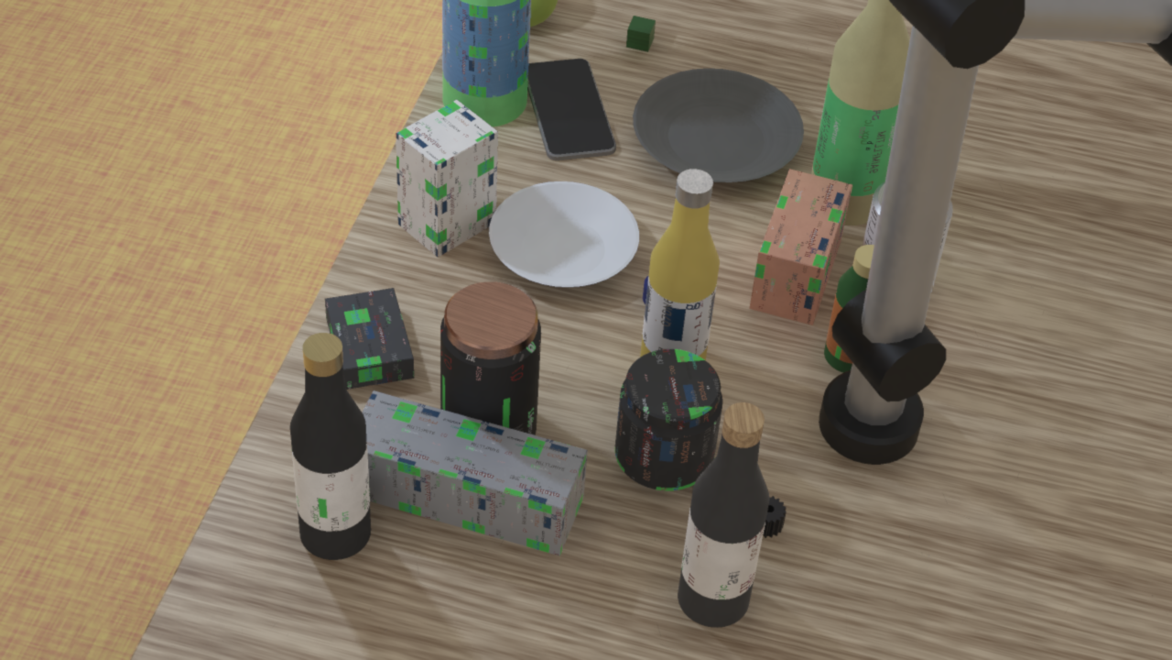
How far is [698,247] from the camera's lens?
5.450 ft

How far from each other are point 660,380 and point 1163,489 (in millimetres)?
463

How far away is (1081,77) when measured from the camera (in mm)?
2112

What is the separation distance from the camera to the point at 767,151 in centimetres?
199.4

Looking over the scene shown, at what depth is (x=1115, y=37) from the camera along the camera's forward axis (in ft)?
4.947

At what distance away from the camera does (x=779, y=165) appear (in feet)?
6.418

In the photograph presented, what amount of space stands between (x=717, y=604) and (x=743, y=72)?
68.3 centimetres

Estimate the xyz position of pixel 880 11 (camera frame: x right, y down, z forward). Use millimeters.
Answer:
(267, -288, 1771)

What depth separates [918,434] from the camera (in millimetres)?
1737

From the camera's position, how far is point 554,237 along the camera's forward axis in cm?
189.7

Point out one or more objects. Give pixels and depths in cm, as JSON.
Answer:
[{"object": "box", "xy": [446, 177], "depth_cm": 180.9}]

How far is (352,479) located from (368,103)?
5.236 ft

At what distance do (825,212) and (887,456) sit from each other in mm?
254

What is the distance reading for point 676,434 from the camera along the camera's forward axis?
1638 millimetres

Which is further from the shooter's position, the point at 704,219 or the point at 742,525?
the point at 704,219

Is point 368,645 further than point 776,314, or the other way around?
point 776,314

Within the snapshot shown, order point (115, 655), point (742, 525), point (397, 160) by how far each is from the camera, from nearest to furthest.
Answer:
point (742, 525), point (397, 160), point (115, 655)

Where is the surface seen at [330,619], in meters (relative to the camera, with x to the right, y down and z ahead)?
(-0.208, 0.235, 1.590)
